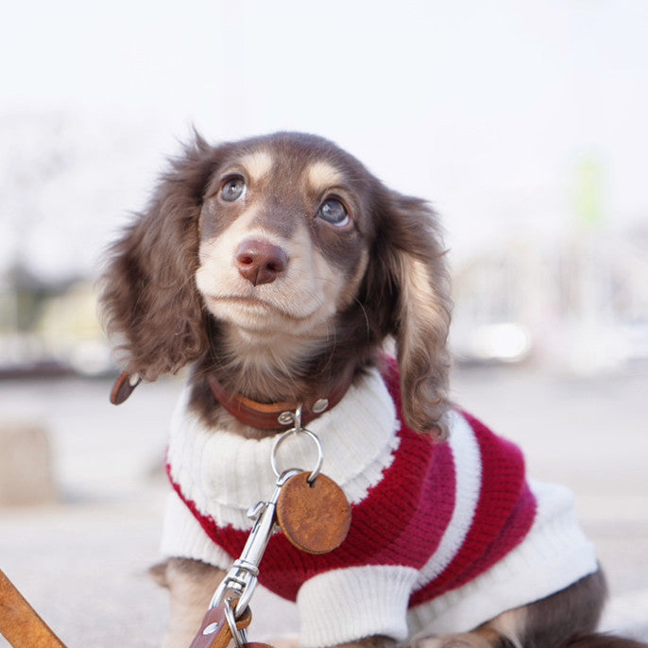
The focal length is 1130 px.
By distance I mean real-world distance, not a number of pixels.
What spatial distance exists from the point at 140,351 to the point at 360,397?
57 centimetres

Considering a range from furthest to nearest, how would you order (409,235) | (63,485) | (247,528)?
(63,485) → (409,235) → (247,528)

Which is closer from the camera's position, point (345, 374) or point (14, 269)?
point (345, 374)

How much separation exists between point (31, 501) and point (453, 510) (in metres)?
5.36

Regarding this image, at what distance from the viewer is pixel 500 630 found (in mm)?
2761

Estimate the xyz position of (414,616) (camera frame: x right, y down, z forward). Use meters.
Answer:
(0.22, 0.73, 2.85)

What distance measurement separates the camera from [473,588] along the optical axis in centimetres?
277

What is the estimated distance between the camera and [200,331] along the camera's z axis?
2.76 m

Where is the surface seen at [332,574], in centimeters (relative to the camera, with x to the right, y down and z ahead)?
(2, 54, 244)

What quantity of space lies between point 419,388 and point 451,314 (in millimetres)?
286

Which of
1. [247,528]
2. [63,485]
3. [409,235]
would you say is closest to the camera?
[247,528]

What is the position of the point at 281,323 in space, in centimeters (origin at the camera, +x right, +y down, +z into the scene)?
(-10, 0, 257)

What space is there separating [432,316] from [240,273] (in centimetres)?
53

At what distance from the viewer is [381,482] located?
2474mm

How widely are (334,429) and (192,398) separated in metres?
0.43

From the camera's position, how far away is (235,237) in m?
2.60

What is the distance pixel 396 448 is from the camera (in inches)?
100

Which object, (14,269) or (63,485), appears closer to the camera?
(63,485)

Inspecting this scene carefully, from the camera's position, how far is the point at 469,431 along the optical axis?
2.91m

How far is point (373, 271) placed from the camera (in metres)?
2.96

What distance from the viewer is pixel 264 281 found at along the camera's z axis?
2484mm

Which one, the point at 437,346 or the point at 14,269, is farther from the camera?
the point at 14,269

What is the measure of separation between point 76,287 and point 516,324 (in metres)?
17.6
